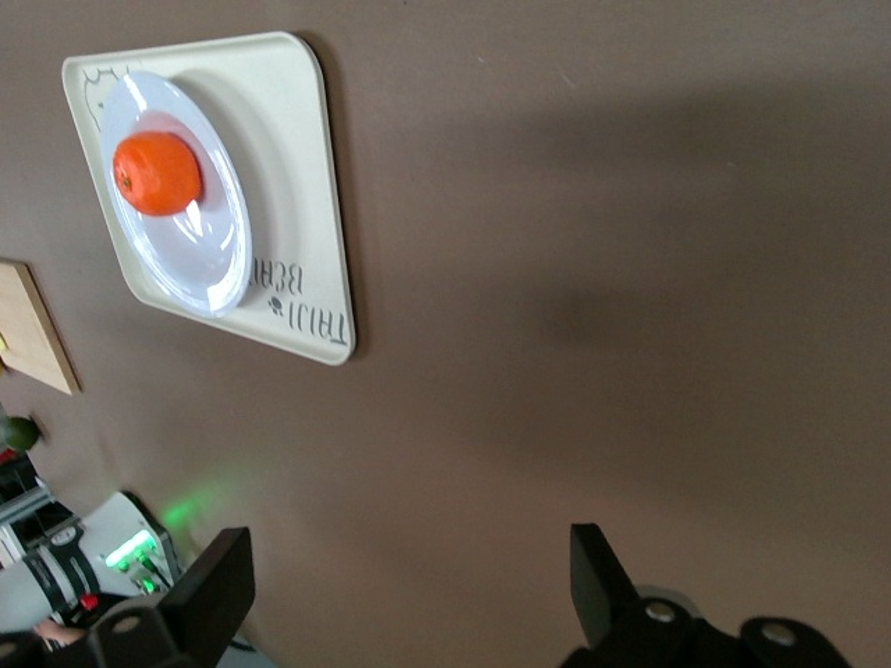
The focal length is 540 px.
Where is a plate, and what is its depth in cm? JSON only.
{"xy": [209, 251], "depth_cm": 54.4}
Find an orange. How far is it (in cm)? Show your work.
Position in the image: (158, 171)
Opposite edges: (118, 186), (196, 160)
Span in the image = √((196 - 118)² + (186 - 160)²) = 82 px
True span ≈ 6.9 cm
Distance = focal length · true span / span in the image = 540 · 6.9 / 82 = 45.4 cm
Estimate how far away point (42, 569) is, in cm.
88.9
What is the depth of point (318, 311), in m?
0.483
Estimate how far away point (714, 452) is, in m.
0.325
